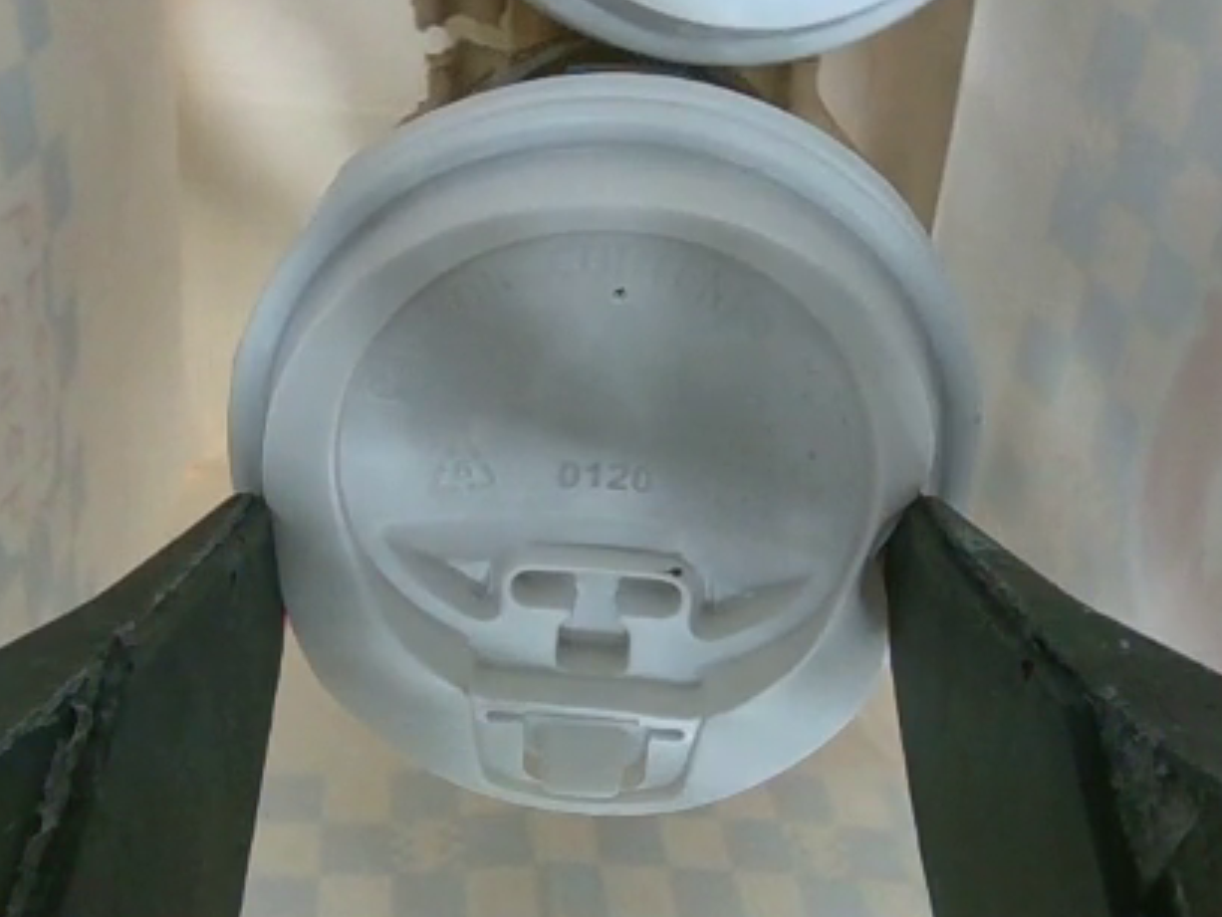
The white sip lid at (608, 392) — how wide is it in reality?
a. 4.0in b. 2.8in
b
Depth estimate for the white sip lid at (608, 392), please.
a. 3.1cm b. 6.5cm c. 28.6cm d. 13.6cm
d
